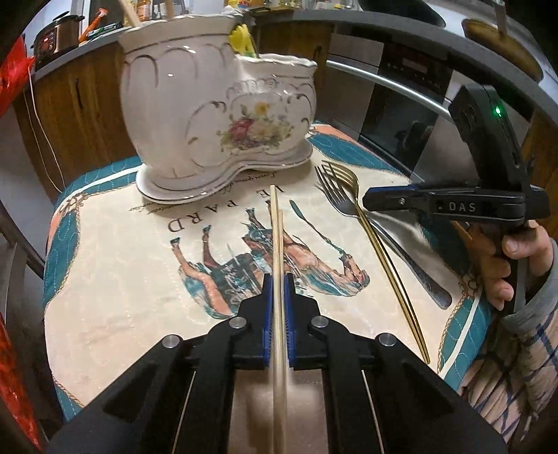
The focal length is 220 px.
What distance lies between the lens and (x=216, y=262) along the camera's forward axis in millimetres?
143

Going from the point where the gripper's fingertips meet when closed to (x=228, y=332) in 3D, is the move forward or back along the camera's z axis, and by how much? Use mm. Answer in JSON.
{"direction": "back", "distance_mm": 59}

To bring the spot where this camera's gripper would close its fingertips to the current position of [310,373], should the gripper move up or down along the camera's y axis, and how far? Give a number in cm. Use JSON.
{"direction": "down", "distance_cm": 4.5}

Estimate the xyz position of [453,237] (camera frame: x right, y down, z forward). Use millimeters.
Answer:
(205, 9, 186)

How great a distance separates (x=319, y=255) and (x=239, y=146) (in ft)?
0.357

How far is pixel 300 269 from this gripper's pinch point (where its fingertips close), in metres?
0.023

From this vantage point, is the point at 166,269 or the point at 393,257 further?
the point at 393,257

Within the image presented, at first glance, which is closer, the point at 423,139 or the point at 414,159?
the point at 423,139

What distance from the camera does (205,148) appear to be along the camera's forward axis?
5.47 inches

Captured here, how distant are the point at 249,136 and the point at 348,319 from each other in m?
0.154

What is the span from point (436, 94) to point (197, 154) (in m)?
0.496

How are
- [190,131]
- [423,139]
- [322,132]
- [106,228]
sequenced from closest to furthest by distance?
[190,131]
[106,228]
[322,132]
[423,139]

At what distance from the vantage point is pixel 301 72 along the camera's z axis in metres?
0.136

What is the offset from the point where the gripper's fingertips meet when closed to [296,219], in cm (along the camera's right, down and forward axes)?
(1.7, -4.3, 4.7)

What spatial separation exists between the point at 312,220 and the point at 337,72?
1.910 ft

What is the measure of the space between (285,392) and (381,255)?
0.408 feet

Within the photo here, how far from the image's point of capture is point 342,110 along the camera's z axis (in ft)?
1.842

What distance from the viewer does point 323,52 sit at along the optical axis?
1.629 ft

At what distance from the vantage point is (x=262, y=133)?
165mm

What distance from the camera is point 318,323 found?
0.077 meters

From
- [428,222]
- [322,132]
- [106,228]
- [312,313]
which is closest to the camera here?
[312,313]

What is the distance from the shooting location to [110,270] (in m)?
0.122

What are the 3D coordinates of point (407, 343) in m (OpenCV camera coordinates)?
(0.089, 0.077, 0.111)

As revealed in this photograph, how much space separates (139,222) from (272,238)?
114mm

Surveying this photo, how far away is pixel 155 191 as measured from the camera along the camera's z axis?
0.507ft

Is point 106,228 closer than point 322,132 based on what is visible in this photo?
Yes

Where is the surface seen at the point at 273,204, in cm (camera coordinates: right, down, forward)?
(-0.3, -2.1, 18.2)
